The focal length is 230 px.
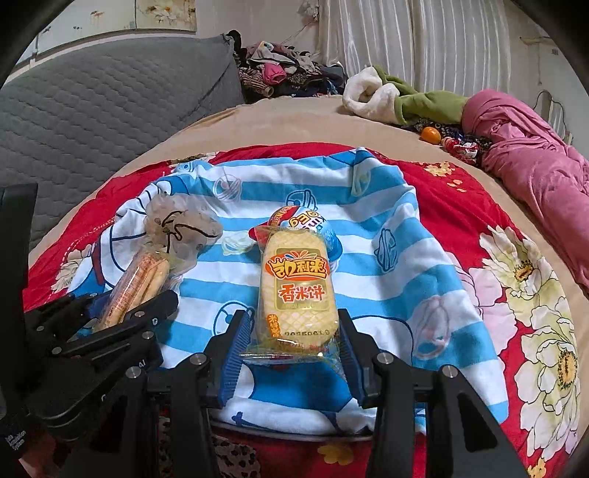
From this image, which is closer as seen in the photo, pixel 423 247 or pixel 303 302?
pixel 303 302

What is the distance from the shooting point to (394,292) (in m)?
0.160

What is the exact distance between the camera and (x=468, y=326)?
0.089 metres

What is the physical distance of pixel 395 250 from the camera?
0.540 feet

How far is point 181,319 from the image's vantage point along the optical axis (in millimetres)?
166

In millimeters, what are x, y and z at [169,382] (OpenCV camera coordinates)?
(-44, 45, 63)

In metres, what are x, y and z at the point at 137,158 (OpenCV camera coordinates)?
(-0.532, -0.338, 0.584)

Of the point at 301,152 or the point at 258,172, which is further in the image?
the point at 301,152

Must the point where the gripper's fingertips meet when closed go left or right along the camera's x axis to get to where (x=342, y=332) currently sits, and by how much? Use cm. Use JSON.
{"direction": "right", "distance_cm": 2.2}

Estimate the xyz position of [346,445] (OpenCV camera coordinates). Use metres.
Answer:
(0.028, 0.099, 0.086)

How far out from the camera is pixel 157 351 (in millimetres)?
95

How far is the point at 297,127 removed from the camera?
0.575 metres

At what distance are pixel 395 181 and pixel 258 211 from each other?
150mm

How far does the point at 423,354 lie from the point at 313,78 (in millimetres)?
1830

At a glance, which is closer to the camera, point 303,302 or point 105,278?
point 303,302

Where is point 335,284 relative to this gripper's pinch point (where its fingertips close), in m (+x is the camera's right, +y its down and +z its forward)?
(0.033, -0.014, 0.051)

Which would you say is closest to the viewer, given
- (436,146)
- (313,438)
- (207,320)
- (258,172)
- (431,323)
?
(313,438)

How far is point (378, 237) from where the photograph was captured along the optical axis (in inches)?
7.88

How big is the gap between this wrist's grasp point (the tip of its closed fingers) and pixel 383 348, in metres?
0.067

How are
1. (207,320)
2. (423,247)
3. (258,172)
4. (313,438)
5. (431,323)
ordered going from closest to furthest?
(313,438) < (431,323) < (423,247) < (207,320) < (258,172)

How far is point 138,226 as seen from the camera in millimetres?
208

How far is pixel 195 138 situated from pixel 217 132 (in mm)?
72

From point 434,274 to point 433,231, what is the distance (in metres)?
0.125

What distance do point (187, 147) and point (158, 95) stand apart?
1.614 feet

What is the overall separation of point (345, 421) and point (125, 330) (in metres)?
0.126

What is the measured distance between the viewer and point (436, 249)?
0.130m

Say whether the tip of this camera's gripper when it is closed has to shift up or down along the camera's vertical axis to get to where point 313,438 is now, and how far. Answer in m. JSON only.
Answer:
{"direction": "down", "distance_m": 0.051}
